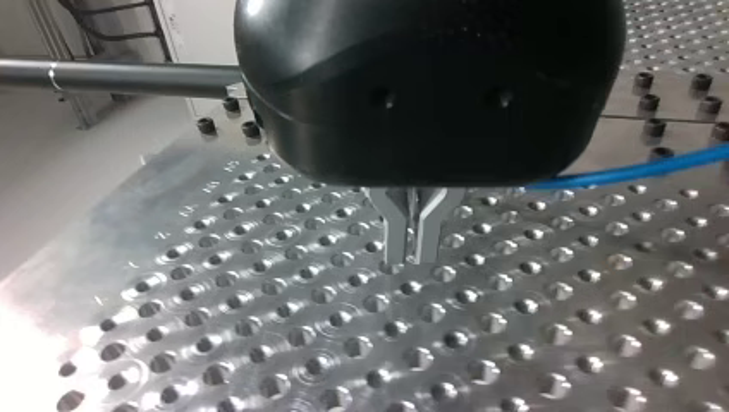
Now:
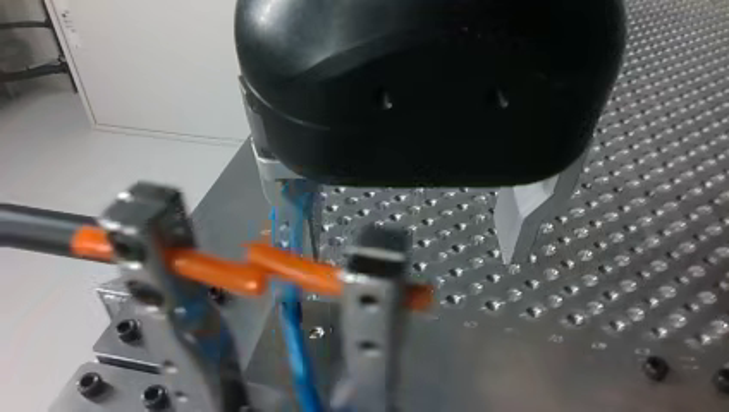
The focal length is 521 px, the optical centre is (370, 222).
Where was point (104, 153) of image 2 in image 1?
hidden
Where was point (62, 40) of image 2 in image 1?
[169, 41]
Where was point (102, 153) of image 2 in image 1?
hidden
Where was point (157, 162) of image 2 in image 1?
hidden
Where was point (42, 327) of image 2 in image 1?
hidden
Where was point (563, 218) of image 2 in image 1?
hidden
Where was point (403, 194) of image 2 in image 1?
hidden
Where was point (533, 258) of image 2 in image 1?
hidden
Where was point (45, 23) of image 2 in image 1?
[154, 32]
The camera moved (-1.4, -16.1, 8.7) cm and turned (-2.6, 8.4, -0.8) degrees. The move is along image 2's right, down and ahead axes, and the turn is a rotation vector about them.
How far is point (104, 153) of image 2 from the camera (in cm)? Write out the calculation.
In image 1: hidden, so can't triangulate
Depth by eye ≈ 162.9 cm
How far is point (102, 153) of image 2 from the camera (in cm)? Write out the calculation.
In image 1: hidden, so can't triangulate
Depth by eye ≈ 162.9 cm
